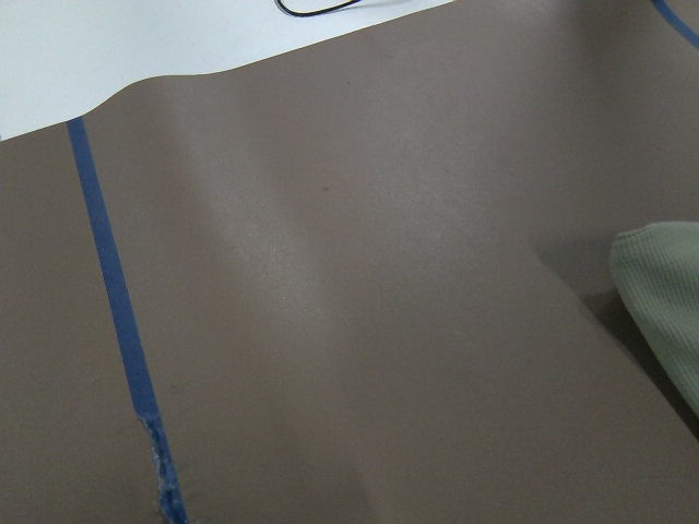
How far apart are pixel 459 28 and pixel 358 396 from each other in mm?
265

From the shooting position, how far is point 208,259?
0.877 ft

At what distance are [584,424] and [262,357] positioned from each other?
0.148 m

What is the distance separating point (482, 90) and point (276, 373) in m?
0.219

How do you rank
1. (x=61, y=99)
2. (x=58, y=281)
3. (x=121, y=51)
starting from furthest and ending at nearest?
(x=121, y=51) > (x=61, y=99) > (x=58, y=281)

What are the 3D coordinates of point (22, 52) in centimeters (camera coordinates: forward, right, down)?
(50.5, -32.8, -21.3)

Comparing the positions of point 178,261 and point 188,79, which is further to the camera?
point 188,79

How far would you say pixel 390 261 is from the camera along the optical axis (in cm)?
26.5

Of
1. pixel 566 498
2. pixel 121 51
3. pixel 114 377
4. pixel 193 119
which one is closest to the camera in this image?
pixel 566 498

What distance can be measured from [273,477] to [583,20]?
357mm

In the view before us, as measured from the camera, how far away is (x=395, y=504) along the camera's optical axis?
21.0cm

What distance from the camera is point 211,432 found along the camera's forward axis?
22.5 centimetres

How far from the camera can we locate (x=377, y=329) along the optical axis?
24.7cm

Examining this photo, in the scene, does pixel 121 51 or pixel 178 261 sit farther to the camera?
pixel 121 51

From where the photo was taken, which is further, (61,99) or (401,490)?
(61,99)

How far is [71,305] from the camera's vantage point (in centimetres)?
25.6

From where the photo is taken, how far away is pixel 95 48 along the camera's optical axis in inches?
19.97

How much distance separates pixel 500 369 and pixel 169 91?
0.858 feet

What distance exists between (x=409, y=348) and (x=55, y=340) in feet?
0.563

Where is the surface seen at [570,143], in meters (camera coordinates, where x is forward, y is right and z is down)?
(0.301, 0.131, -0.072)

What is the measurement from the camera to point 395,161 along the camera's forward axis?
29.7cm

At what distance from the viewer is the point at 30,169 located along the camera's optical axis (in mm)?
299

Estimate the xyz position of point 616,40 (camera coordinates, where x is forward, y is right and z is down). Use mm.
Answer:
(345, 182, -153)
